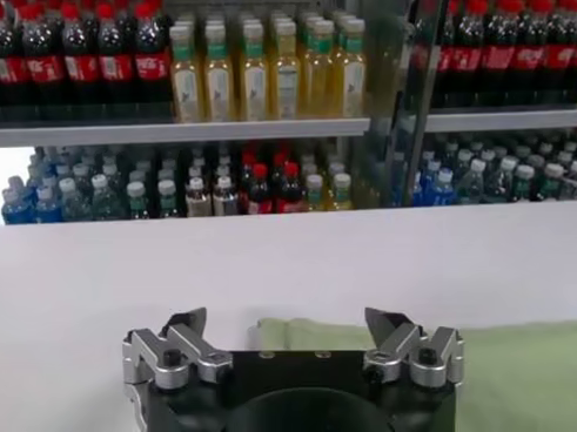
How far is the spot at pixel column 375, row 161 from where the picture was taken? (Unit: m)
0.89 metres.
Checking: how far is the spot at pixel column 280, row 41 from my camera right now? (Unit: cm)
80 centimetres.
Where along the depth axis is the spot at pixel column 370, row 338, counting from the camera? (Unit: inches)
10 inches.
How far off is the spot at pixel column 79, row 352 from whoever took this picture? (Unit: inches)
9 inches.
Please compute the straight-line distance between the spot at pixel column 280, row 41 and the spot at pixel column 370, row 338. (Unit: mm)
705 millimetres.
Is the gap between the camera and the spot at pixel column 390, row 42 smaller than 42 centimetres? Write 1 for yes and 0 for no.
0
